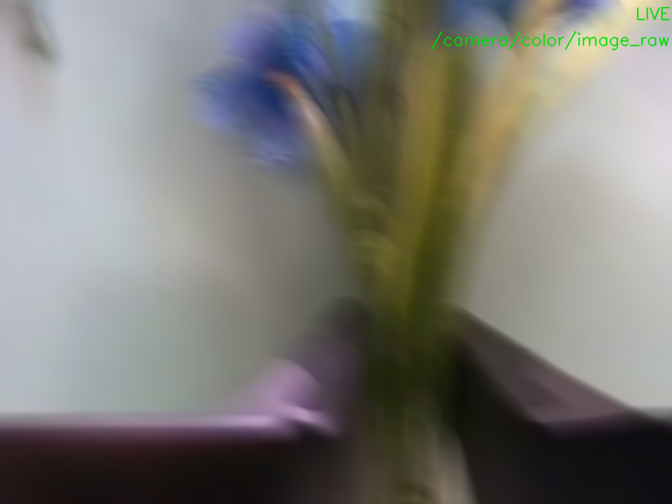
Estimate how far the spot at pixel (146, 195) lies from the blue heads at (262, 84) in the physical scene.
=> 41 millimetres
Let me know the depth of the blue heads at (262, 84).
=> 109 millimetres
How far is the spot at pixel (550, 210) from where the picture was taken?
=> 113 millimetres
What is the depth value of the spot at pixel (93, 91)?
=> 119 millimetres
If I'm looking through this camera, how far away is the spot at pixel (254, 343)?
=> 115 millimetres
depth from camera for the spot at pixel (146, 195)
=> 117 millimetres
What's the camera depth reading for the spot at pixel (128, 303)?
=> 116 millimetres
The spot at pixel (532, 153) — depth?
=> 114 millimetres
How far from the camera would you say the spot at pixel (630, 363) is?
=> 111 millimetres
